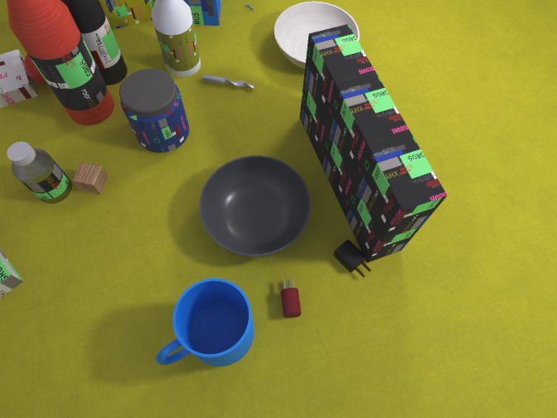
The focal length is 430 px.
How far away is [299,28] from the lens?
820 mm

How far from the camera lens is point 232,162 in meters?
0.65

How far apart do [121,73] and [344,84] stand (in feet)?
1.40

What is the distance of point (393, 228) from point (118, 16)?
0.64m

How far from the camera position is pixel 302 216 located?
0.64 metres

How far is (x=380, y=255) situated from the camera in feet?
2.06

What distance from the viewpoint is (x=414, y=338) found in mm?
598

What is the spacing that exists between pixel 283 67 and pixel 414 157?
38.7 cm

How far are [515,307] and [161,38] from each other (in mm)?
683

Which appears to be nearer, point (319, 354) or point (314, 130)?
point (319, 354)

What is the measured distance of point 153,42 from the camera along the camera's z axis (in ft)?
2.67

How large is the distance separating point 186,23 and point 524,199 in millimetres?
610

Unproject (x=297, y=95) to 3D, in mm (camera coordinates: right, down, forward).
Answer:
(35, -201, 771)

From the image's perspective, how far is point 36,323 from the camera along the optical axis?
59.8cm

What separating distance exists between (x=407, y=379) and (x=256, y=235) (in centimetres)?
28.8

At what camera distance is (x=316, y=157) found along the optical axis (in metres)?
0.72

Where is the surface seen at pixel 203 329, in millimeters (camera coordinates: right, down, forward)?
(-102, 164, 594)

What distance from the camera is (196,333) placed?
0.59 m

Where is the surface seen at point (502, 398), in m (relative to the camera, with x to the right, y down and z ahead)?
(0.298, 0.251, 0.568)
